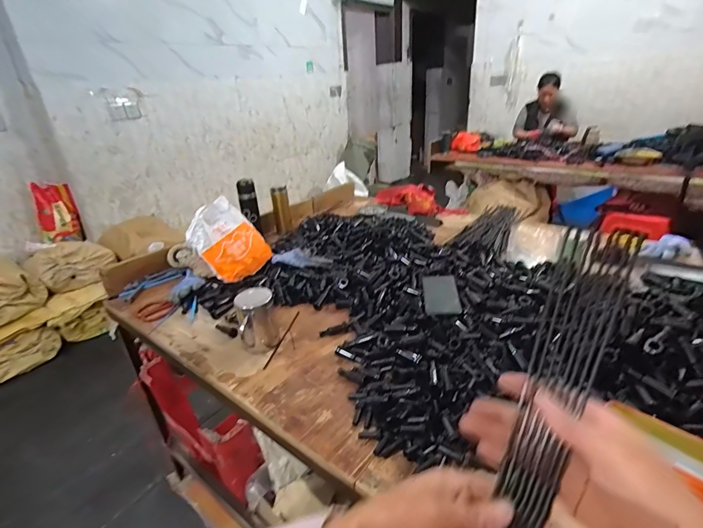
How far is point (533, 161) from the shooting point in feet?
7.34

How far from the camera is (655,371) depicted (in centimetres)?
61.7

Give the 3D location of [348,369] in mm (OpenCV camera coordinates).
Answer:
(-5, 204, 724)

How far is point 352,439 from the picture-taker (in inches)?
23.36

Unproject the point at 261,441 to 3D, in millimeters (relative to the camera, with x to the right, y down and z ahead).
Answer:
(-213, 419, 878)

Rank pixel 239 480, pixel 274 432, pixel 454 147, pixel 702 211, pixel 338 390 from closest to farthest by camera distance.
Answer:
pixel 274 432 < pixel 338 390 < pixel 239 480 < pixel 702 211 < pixel 454 147

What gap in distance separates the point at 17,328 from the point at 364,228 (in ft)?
5.65

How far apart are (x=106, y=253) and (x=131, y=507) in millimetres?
1313

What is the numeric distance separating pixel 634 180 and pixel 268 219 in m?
1.84

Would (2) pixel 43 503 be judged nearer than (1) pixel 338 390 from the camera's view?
No

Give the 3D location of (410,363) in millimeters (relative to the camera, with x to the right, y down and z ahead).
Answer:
(111, 184, 692)

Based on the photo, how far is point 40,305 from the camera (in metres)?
1.79

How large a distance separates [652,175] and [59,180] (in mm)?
3076

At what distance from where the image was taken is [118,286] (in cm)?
106.7

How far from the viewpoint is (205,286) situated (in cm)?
100.4

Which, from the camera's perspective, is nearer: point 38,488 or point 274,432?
point 274,432

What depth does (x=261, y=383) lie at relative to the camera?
0.71m

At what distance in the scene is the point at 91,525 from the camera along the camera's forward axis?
1174 millimetres

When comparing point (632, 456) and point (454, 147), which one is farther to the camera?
point (454, 147)

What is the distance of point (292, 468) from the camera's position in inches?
34.09

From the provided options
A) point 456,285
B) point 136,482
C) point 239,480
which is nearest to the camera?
point 456,285

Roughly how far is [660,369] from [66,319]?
229.4 centimetres

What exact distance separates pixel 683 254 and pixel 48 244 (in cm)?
281.1
